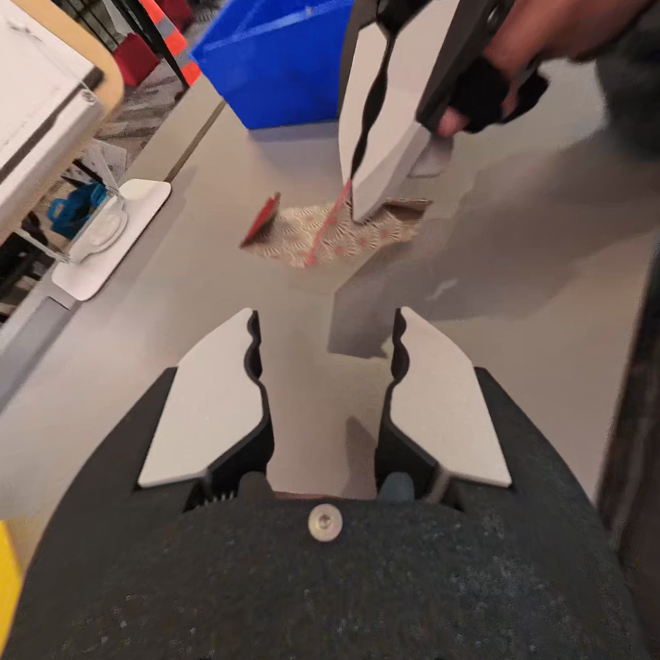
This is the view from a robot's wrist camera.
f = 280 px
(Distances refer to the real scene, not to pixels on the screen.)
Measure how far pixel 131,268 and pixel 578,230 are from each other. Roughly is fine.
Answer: 20 in
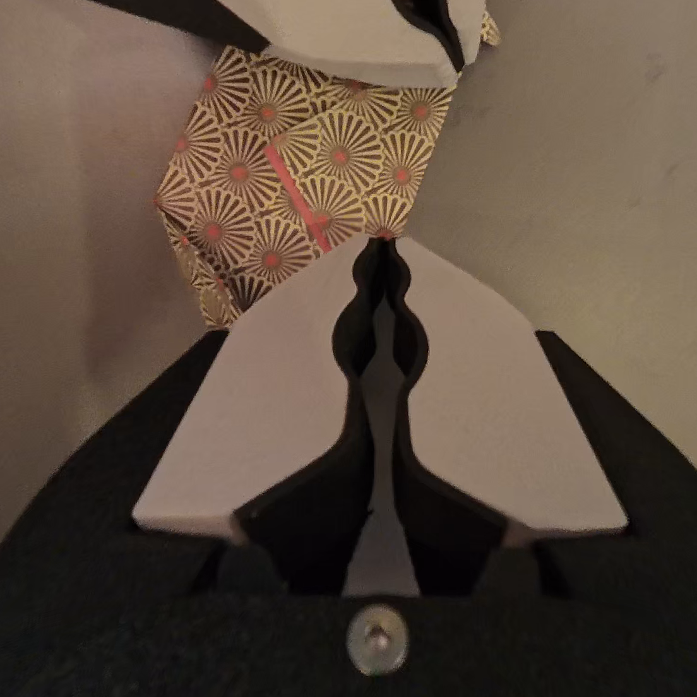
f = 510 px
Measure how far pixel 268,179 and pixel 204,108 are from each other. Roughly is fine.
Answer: 1 in
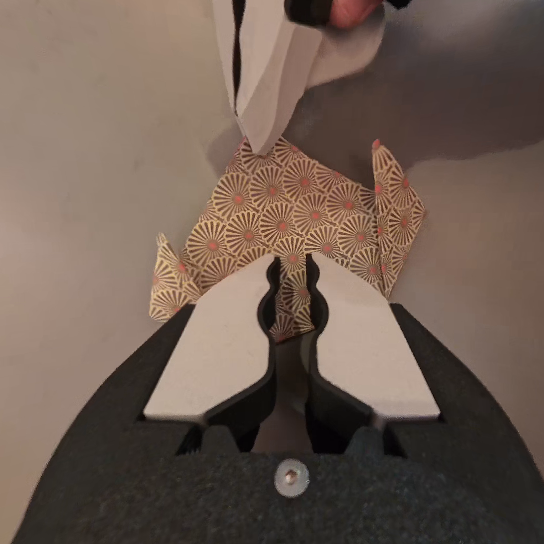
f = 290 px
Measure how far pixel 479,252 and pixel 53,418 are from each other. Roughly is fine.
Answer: 9 in
